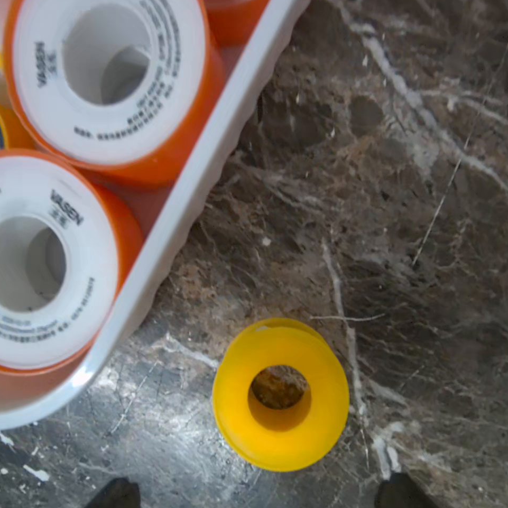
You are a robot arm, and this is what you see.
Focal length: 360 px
1. Gust hitting the orange-rimmed spool at (28,241) on its outward-facing side: would it move left or right in the photo?
right
2. In a horizontally flipped copy of this photo, which side would the orange-rimmed spool at (28,241) be on compared with the yellow spool at (282,440), left or right?
right
